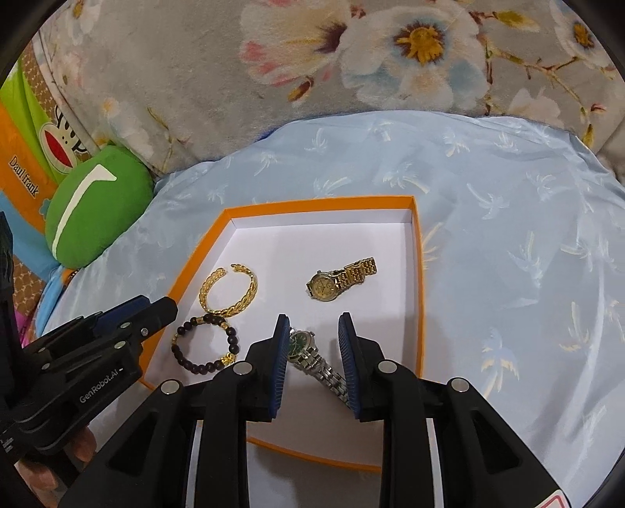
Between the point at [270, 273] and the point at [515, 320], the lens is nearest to the point at [515, 320].
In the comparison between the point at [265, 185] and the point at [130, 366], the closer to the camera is the point at [130, 366].
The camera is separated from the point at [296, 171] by 30.0 cm.
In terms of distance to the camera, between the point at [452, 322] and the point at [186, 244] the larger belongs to the point at [186, 244].
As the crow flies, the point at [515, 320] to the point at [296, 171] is 29.0 cm.
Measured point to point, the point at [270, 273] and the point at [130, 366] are 15.1 cm apart.
